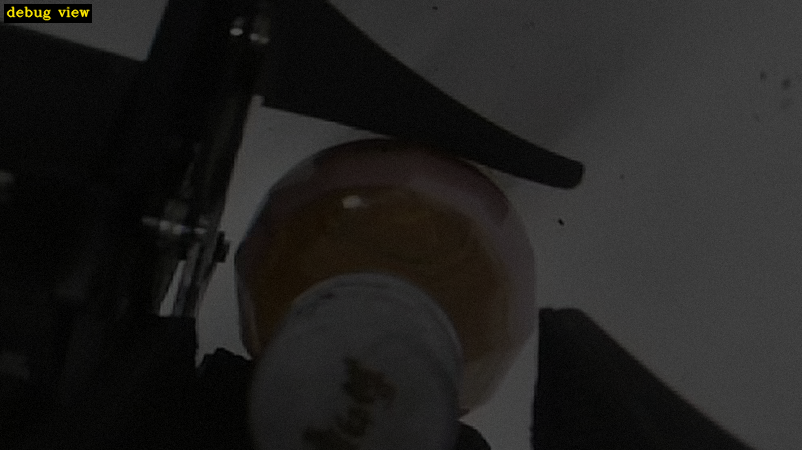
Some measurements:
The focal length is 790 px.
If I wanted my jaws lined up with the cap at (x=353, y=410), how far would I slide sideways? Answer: 0.1 in left.
